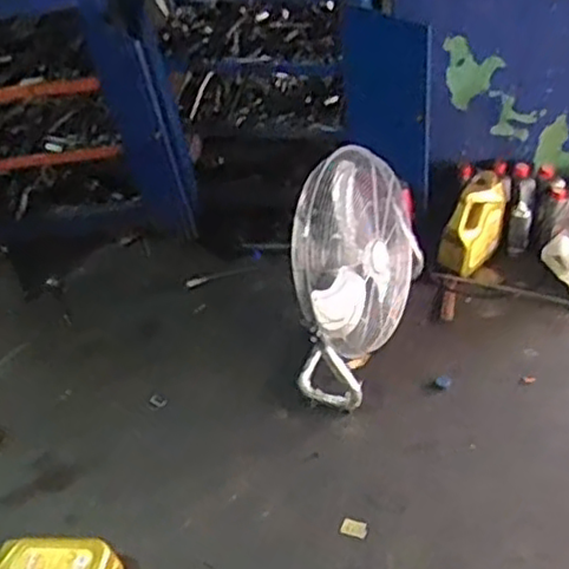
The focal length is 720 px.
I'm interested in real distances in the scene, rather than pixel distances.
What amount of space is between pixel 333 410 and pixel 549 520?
25.35 inches

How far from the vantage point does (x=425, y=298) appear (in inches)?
88.83

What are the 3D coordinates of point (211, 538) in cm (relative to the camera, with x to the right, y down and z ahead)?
(-17.6, 62.7, 174.2)

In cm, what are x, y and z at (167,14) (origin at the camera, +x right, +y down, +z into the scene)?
(-31.7, -77.0, 241.9)

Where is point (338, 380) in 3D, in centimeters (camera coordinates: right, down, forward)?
(14.7, 26.0, 190.7)

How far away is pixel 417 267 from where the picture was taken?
2.221 m

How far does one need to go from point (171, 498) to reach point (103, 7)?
51.69 inches

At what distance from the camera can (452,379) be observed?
6.556 feet

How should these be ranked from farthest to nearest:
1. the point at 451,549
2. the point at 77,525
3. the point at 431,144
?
the point at 431,144, the point at 77,525, the point at 451,549

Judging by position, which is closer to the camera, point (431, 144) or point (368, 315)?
point (368, 315)

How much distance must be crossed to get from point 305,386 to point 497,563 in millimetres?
733

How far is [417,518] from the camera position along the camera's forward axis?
1662 mm

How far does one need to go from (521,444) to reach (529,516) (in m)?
0.232

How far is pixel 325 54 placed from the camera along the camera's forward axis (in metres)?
2.357

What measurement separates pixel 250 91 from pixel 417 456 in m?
1.350

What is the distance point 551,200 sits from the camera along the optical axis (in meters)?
2.325

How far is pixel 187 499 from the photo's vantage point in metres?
1.822

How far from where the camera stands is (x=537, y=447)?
179.4 centimetres

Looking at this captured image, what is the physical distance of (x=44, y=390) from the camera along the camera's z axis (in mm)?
2301

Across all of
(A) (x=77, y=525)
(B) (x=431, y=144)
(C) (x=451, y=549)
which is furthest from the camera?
(B) (x=431, y=144)

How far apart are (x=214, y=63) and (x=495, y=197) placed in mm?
976

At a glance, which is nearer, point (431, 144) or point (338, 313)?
point (338, 313)
